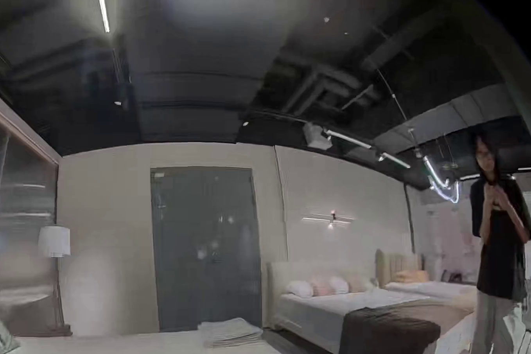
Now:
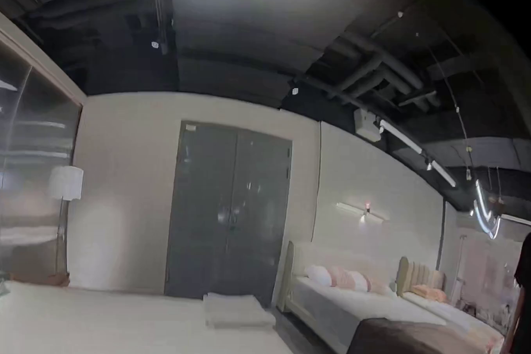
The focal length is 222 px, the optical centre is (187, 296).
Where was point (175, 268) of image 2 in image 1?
[166, 308]
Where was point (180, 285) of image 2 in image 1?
[174, 326]
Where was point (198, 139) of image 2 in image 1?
[167, 184]
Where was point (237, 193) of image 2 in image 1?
[211, 229]
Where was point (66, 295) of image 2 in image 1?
[73, 342]
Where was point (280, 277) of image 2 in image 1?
[265, 298]
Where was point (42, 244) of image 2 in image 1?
[39, 302]
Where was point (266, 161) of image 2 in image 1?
[232, 194]
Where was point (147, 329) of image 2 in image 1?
out of view
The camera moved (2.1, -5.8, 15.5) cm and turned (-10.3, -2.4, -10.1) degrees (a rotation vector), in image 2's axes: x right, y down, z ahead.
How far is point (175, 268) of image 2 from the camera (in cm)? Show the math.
Same point in image 1: (166, 308)
Lens distortion: small
Without the rotation = (166, 308) rotated by (10.3, 2.4, 10.1) degrees = (177, 265)
Shift in y = 265 - 268 = -3 px, too small to triangulate
Depth by eye: about 276.0 cm
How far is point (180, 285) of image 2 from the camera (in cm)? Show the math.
Same point in image 1: (174, 326)
Lens distortion: small
Without the rotation = (174, 326) rotated by (10.3, 2.4, 10.1) degrees = (182, 284)
Shift in x = 182 - 180 = 2 px, too small to triangulate
Depth by eye: about 282.7 cm
